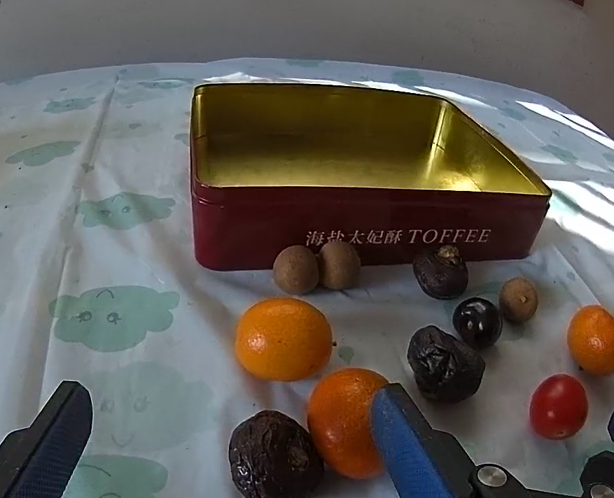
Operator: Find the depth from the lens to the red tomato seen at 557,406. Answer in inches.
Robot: about 6 inches
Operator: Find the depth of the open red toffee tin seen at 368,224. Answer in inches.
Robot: about 9 inches
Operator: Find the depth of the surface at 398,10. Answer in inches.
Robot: about 27 inches
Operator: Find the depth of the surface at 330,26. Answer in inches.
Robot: about 27 inches
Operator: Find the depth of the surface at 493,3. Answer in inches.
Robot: about 28 inches
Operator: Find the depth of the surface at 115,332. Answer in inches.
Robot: about 7 inches
